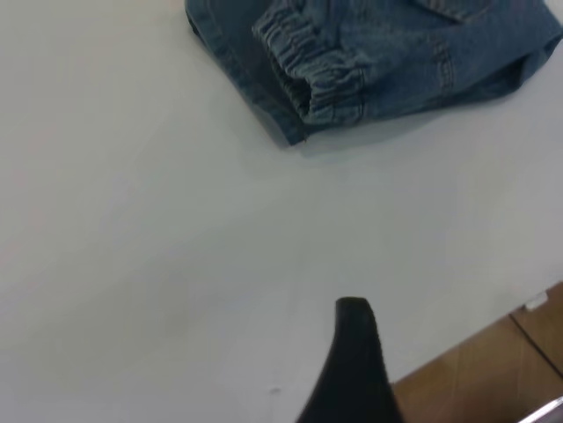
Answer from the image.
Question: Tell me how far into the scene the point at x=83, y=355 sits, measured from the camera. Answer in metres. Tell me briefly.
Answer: Around 0.396m.

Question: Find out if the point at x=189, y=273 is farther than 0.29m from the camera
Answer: Yep

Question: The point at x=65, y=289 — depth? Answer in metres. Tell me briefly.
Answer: I'd estimate 0.414m.

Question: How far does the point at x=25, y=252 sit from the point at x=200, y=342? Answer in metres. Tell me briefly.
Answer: Somewhere around 0.155m.

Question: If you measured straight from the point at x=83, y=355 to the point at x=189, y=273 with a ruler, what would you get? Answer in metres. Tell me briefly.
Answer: Best guess: 0.095m.

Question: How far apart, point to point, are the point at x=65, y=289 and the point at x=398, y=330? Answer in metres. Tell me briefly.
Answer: Around 0.256m, point to point.

